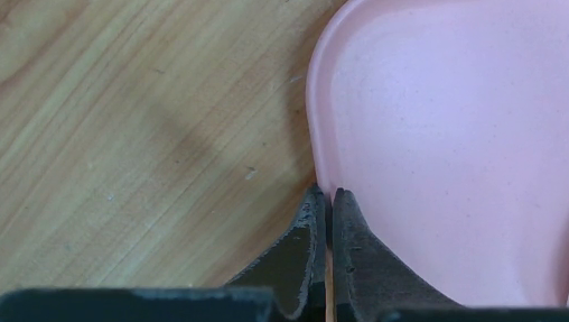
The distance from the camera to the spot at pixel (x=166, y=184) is 15.0 centimeters.
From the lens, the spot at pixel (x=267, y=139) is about 15.1 centimeters away.
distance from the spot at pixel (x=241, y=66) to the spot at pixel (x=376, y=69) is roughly 4.2 centimeters
